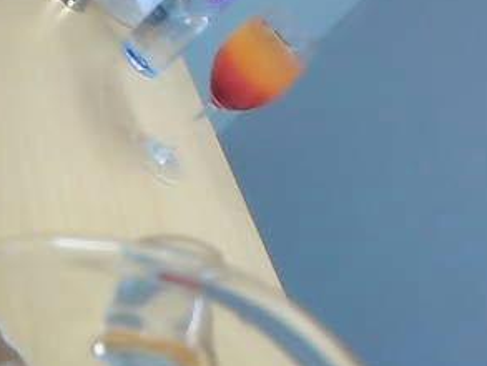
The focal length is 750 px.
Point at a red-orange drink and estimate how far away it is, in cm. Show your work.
Position in the image: (253, 64)
Edge pixels: (215, 104), (281, 38)
Size in pixels = √((281 - 215)² + (104 - 38)²) = 93 px
Physical size ≈ 9.1 cm
Depth = focal length × physical size / size in pixels = 750 × 9.1 / 93 = 73.4 cm
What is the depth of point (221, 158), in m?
0.939
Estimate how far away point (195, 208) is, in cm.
79.6
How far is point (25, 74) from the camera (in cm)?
73.2
